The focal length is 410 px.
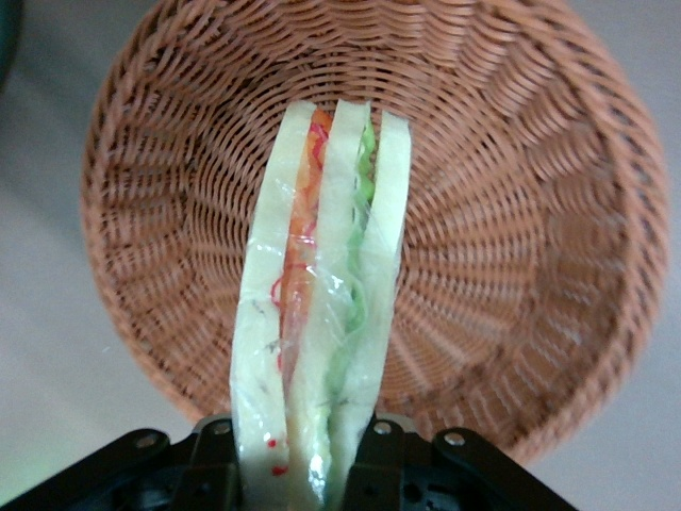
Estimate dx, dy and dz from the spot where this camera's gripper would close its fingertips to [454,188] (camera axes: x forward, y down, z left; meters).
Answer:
(0.056, -0.091, -0.071)

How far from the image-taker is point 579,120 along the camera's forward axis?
6.61 inches

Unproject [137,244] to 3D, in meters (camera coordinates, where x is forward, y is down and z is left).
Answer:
(0.250, -0.010, 0.125)

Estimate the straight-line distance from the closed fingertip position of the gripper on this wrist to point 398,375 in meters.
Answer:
0.119

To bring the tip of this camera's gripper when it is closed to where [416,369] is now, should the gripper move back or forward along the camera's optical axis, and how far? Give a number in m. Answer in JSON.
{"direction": "forward", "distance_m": 0.102}

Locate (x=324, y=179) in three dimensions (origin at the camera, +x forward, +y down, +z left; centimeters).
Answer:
(12.7, -2.5, 0.6)

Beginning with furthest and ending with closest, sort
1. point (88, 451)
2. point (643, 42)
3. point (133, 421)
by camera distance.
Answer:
point (88, 451), point (133, 421), point (643, 42)

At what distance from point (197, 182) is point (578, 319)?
0.740ft

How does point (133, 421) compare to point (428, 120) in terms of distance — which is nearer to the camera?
point (428, 120)

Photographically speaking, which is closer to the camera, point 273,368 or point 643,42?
point 273,368

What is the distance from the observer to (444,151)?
214 mm

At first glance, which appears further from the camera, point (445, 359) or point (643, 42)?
point (445, 359)

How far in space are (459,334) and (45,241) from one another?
30.8cm

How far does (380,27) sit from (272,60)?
0.060 meters

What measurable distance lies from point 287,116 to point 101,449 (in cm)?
11.2

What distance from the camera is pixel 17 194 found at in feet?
0.986

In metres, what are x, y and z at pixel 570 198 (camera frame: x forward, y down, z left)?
(0.196, -0.030, -0.108)

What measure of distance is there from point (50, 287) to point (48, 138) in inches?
4.75

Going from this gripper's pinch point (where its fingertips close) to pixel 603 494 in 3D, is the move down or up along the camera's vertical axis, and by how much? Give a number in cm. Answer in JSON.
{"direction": "down", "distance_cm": 11.1}

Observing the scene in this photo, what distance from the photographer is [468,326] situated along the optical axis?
24.6 centimetres

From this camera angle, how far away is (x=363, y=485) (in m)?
0.087

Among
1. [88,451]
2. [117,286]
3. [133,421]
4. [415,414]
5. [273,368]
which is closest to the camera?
[273,368]

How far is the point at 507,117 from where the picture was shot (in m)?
0.204

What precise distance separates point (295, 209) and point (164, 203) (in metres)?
0.164

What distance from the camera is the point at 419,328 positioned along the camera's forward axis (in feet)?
0.832

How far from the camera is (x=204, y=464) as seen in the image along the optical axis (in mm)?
95

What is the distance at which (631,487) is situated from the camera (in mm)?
281
